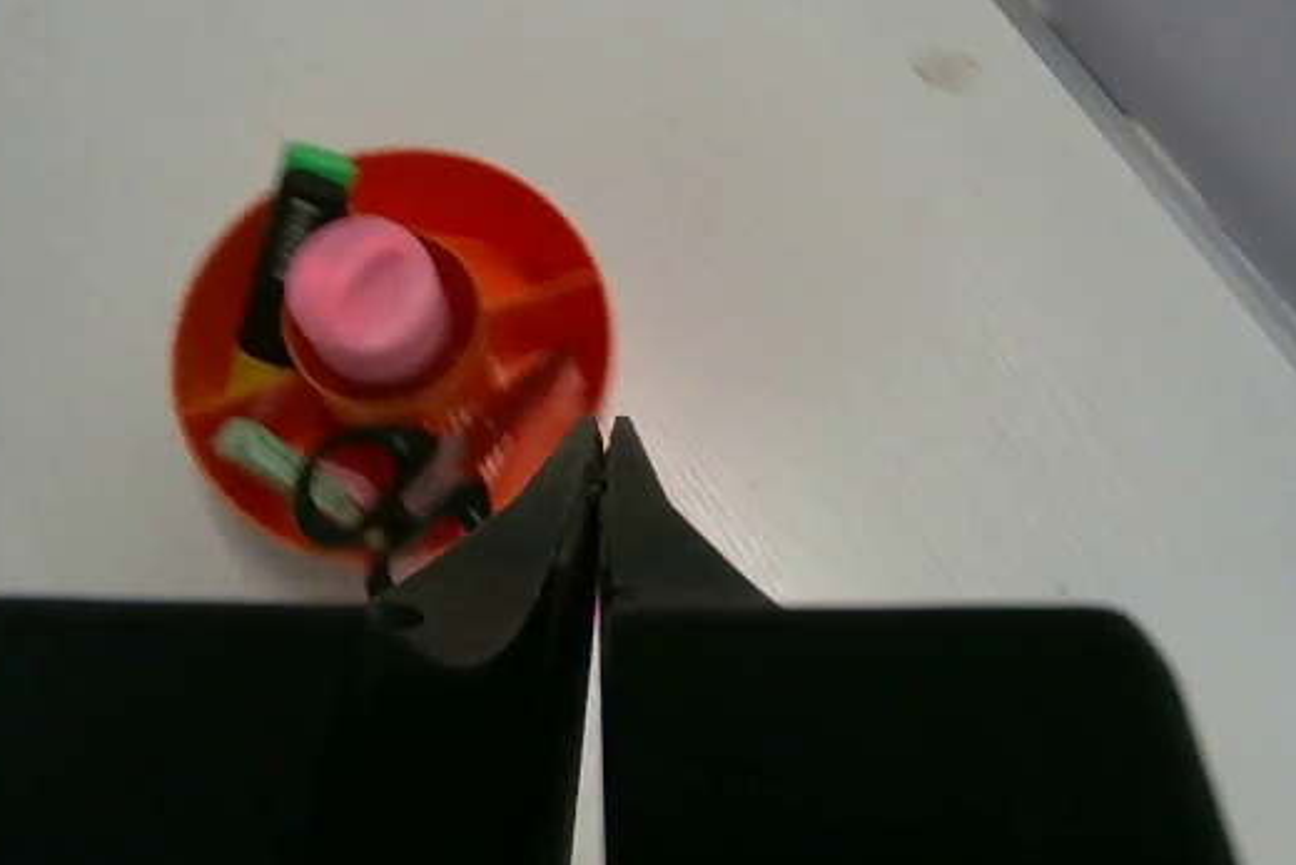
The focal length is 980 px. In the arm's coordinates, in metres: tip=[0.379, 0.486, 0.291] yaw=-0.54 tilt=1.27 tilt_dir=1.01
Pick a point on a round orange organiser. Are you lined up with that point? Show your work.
Round orange organiser: at (479, 235)
Where the gripper would land, going straight down: (577, 618)
Error right in the picture ~ -0.045 m
Error up in the picture ~ 0.139 m
Picture right, in the arm's axes = (cos(yaw), sin(yaw)) = (cos(-0.54), sin(-0.54)) = (0.858, -0.514)
Picture up, in the arm's axes = (-sin(yaw), cos(yaw)) = (0.514, 0.858)
Move = error right * picture right + error up * picture up = -0.045 * (0.858, -0.514) + 0.139 * (0.514, 0.858) = (0.033, 0.142) m
New position = tip + move = (0.379, 0.486) + (0.033, 0.142) = (0.412, 0.628) m
Distance to move = sqrt(0.033**2 + 0.142**2) = 0.146 m
Lined up (within 0.02 m)? 0.146 >= 0.02, so no
